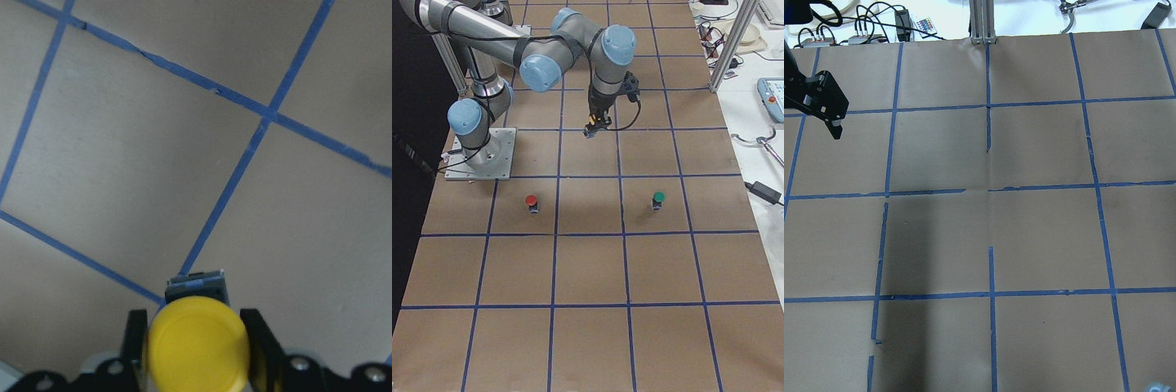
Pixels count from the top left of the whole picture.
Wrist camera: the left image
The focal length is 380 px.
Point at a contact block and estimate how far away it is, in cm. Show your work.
Pixel: (194, 286)
Edge pixels: (166, 287), (226, 287)
Size in pixels = 226 - 166 = 60 px
Real size ≈ 3.1 cm
Distance = focal length * real size / size in pixels = 380 * 3.1 / 60 = 19.6 cm
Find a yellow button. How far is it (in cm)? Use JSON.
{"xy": [197, 347], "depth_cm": 13.9}
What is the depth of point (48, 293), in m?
0.47
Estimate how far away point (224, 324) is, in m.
0.14
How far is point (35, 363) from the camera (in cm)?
50.0
